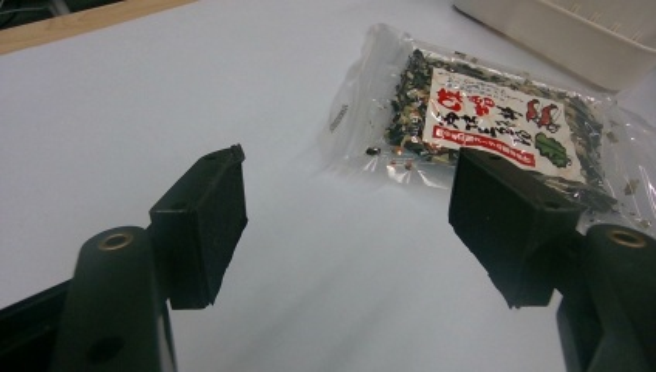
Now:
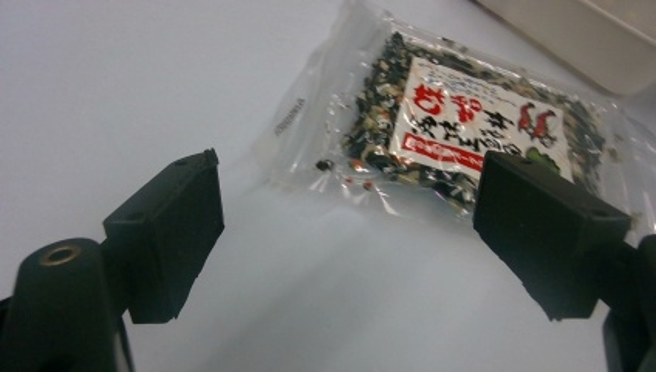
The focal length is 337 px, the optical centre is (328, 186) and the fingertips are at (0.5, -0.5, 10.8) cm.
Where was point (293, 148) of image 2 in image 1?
[344, 141]
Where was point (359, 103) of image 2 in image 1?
[394, 104]
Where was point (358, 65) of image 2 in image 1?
[389, 76]
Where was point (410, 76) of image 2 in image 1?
[433, 82]
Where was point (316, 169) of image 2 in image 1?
[366, 155]
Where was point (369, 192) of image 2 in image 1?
[409, 171]
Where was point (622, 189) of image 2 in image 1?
[621, 163]
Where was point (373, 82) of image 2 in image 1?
[403, 88]
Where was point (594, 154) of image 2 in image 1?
[594, 136]
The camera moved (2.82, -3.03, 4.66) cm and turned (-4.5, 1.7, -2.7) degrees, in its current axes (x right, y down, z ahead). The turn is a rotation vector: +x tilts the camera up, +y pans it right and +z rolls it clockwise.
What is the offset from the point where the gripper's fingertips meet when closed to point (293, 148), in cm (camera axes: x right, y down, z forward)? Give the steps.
In image 1: (344, 141)
Lens distortion: small
Without the rotation = (344, 141) rotated by (4.5, -1.7, 2.7) degrees = (337, 114)
Shift in x = 337 - 293 = 44 px
Pixels from centre = 337 - 328 = 9 px
Depth = (focal length · move right - pixels from centre · move ahead) / shift = (337 · 2.82 - 9 · 4.66) / 44 = (950.34 - 41.94) / 44 = 908.4 / 44 = 20.6 cm
Right of the camera = (x - centre x) · depth / focal length = (293 - 328) · 20.6 / 337 = -2.1 cm
Down from the camera = (y - centre y) · depth / focal length = (148 - 186) · 20.6 / 337 = -2.3 cm
Offset = (right, down, depth) - fingertips = (-2.1, -2.3, 20.6) - (0.5, -0.5, 10.8) = (-2.6, -1.8, 9.8) cm
Between the fingers? no
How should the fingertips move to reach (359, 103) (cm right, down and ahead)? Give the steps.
In image 1: (394, 104)
Lens distortion: small
Without the rotation = (394, 104) rotated by (4.5, -1.7, 2.7) degrees = (389, 79)
Shift in x = 389 - 359 = 30 px
Pixels from centre = 389 - 328 = 61 px
Depth = (focal length · move right - pixels from centre · move ahead) / shift = (337 · 2.82 - 61 · 4.66) / 30 = (950.34 - 284.26) / 30 = 666.08 / 30 = 22.2 cm
Right of the camera = (x - centre x) · depth / focal length = (359 - 328) · 22.2 / 337 = 2.0 cm
Down from the camera = (y - centre y) · depth / focal length = (103 - 186) · 22.2 / 337 = -5.5 cm
Offset = (right, down, depth) - fingertips = (2.0, -5.5, 22.2) - (0.5, -0.5, 10.8) = (1.5, -5.0, 11.4) cm
Between the fingers? no
